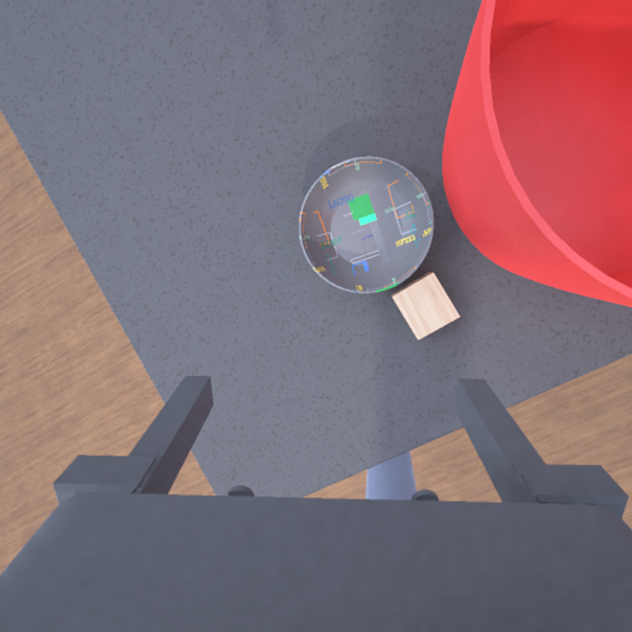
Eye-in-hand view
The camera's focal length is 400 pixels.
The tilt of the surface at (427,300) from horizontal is 0 degrees.
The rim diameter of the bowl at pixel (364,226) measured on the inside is 83 millimeters.
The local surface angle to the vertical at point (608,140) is 90 degrees.
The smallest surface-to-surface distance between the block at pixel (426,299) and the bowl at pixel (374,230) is 6 millimeters.
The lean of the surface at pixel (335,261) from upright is 52 degrees.
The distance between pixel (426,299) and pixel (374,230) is 60 millimeters.
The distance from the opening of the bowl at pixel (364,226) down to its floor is 25 millimeters.
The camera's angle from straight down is 11 degrees.
